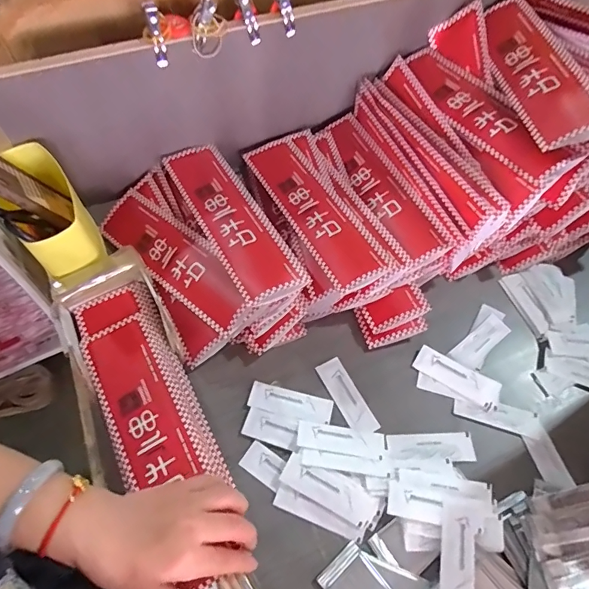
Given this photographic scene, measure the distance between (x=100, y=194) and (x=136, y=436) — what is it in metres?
0.35

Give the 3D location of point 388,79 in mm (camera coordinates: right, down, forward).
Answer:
(131, -298, 581)

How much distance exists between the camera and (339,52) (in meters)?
0.55

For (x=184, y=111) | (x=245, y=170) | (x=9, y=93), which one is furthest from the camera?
(x=245, y=170)

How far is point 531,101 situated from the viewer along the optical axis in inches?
18.73

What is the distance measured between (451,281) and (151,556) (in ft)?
1.47

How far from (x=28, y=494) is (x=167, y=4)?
0.54 m

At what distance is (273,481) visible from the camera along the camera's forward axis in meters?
0.43

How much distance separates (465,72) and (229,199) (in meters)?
0.36

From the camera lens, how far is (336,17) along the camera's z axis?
514mm

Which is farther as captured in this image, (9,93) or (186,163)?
(186,163)

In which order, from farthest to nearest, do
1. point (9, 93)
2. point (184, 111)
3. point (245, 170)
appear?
point (245, 170) > point (184, 111) > point (9, 93)

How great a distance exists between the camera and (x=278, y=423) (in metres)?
0.45

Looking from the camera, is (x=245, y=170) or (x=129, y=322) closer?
(x=129, y=322)

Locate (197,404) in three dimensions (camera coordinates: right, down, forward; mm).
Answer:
(-106, 120, 456)

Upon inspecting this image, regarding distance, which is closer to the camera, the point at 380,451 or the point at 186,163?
the point at 380,451

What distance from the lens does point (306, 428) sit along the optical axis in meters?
0.45

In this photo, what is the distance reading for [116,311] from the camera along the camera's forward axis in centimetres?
48.7

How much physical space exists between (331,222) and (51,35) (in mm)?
398

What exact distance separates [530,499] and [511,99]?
1.460 ft

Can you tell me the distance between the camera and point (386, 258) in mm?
484

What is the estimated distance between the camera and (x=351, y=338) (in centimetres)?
51.1

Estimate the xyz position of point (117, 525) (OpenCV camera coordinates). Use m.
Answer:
(-0.133, 0.173, 0.314)
